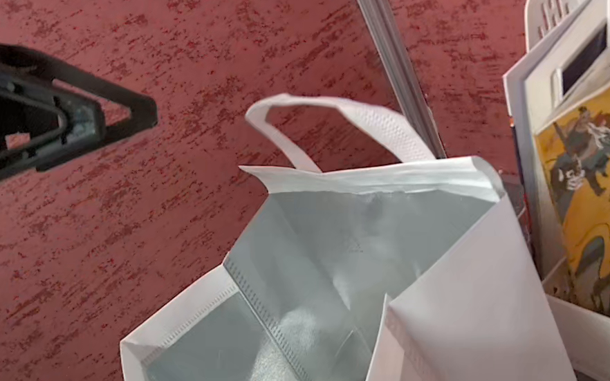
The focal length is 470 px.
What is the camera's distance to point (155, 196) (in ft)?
2.294

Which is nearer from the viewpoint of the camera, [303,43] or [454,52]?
[454,52]

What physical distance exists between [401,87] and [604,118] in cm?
52.0

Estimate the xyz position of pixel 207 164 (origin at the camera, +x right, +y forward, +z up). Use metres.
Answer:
(-0.137, 0.724, 0.031)

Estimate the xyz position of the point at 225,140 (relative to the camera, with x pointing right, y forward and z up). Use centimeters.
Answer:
(-11.1, 73.0, 6.5)

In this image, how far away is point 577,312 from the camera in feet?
1.148

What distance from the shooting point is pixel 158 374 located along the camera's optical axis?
30.8 centimetres

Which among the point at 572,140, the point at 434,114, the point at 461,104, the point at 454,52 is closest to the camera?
the point at 572,140

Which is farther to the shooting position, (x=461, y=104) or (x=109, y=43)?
(x=461, y=104)

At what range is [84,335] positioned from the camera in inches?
26.94

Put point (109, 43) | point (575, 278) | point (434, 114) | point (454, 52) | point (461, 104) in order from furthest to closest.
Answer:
point (434, 114) > point (461, 104) > point (454, 52) > point (109, 43) > point (575, 278)

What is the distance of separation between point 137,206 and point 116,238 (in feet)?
0.164

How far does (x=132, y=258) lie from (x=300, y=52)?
380 millimetres

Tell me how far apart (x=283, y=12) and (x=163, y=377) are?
1.854 feet

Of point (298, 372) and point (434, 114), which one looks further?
point (434, 114)

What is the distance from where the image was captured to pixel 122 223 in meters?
0.686

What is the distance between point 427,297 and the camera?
20.3 cm

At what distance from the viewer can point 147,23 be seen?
67.0cm

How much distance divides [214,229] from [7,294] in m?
0.265

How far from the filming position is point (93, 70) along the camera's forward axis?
652 mm

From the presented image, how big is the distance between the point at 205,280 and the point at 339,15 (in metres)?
0.552

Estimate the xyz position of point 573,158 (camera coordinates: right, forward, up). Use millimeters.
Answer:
(201, 325, 23)

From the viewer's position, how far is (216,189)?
2.404 feet
